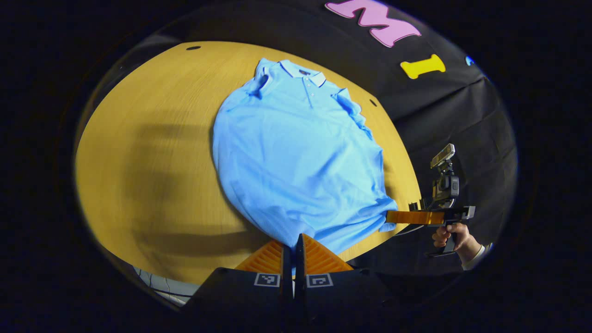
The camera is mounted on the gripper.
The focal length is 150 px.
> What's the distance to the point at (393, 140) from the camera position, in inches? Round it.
21
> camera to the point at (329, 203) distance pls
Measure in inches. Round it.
8
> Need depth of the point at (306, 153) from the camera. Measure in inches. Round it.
9
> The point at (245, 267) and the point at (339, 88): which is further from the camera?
point at (339, 88)
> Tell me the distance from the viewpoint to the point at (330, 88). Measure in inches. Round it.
16
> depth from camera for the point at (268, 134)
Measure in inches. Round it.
8
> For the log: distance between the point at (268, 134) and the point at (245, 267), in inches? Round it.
7
